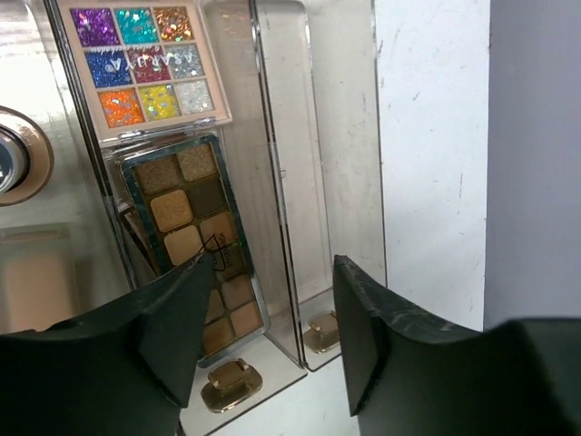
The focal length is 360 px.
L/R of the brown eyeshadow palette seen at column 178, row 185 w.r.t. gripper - left
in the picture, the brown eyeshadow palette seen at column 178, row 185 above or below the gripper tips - above
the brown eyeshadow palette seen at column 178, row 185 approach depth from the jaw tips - 2 in
